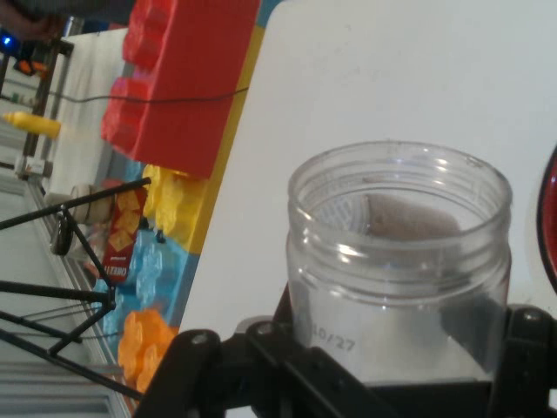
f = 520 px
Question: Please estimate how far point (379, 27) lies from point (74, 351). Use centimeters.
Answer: About 99.8 cm apart.

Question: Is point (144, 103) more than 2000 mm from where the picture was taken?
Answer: no

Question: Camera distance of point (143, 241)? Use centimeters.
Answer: 107.7 cm.

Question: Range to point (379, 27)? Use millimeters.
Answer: The depth is 512 mm.

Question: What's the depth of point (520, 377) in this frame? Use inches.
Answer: Looks like 4.4 in.

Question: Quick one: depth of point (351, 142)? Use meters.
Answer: Looks like 0.509 m.

